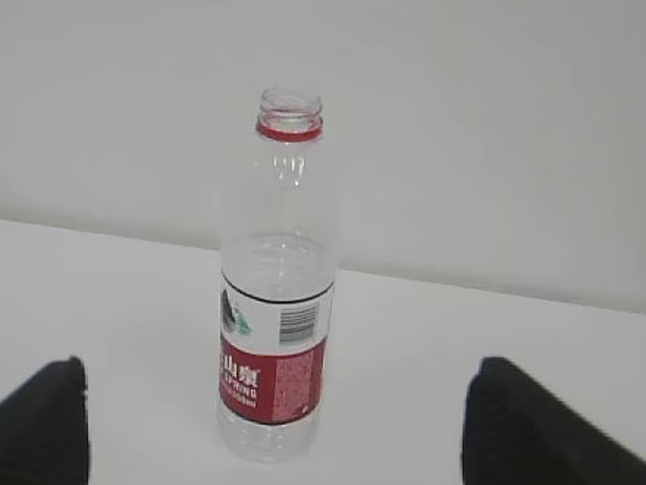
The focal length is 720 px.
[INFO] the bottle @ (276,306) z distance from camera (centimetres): 36.1
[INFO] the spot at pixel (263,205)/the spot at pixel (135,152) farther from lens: spot at pixel (135,152)
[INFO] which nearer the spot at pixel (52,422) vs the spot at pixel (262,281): spot at pixel (52,422)
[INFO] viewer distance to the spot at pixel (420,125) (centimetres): 54.7
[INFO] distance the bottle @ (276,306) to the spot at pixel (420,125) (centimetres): 24.1
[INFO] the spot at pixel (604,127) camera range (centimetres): 53.2
